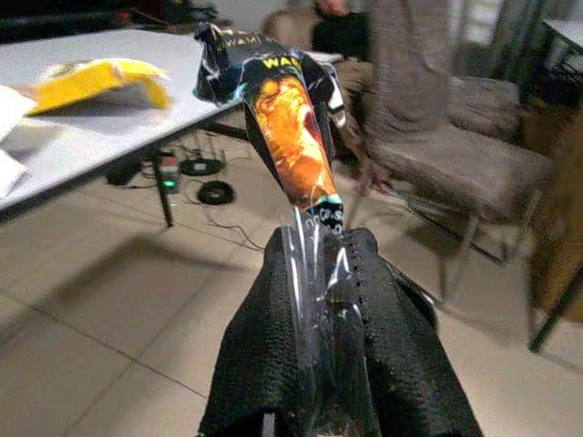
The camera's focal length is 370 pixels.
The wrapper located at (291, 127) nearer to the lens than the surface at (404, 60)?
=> Yes
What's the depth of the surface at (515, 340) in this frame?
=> 105.0 centimeters
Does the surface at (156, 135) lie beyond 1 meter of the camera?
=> No
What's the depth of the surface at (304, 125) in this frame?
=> 12.3 centimeters
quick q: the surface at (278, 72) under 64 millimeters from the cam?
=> No
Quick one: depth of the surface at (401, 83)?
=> 114.5 centimeters
